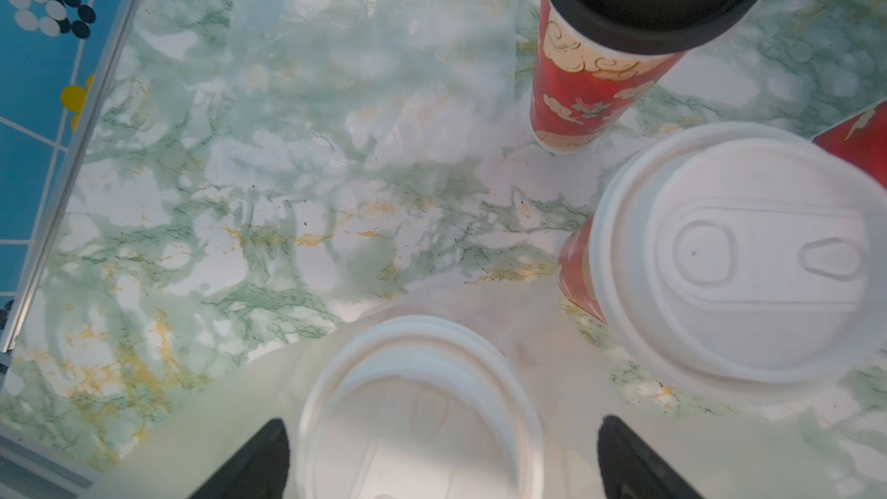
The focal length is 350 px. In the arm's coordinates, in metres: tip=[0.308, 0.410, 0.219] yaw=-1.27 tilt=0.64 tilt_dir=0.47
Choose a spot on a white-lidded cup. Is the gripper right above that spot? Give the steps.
White-lidded cup: pixel (416, 481)
Spot straight below the gripper: (442, 415)
Offset right in the picture ≈ -0.008 m
Offset up in the picture ≈ -0.019 m
Picture right, in the arm's axes = (cos(yaw), sin(yaw)) = (cos(-1.27), sin(-1.27)) = (0.296, -0.955)
Picture up, in the arm's axes = (-sin(yaw), cos(yaw)) = (0.955, 0.296)
Move = offset right × picture right + offset up × picture up = -0.008 × (0.296, -0.955) + (-0.019) × (0.955, 0.296) = (-0.021, 0.002) m
New position = tip + move = (0.308, 0.410) + (-0.021, 0.002) = (0.287, 0.412) m
Distance to move = √((-0.021)² + 0.002²) = 0.021 m
Lined up (within 0.02 m)? 0.021 ≥ 0.02, so no
